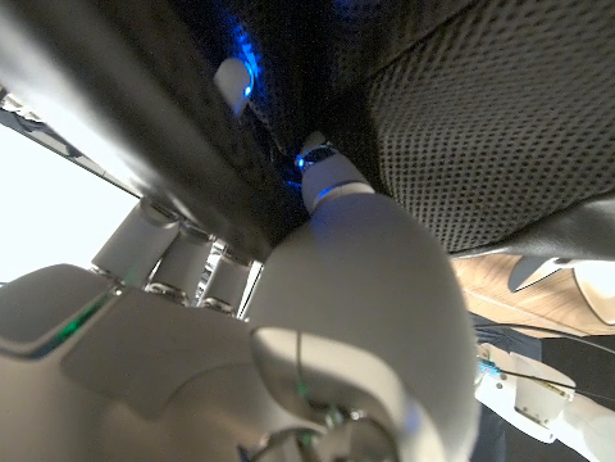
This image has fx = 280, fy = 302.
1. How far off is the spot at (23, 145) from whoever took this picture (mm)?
1343 mm
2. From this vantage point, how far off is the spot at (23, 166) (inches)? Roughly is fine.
54 in
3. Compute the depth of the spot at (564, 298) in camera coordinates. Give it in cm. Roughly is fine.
48 cm
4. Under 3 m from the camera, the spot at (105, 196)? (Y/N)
Y
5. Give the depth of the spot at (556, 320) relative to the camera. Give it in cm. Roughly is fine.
59 cm
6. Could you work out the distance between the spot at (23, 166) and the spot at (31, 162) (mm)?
41 mm
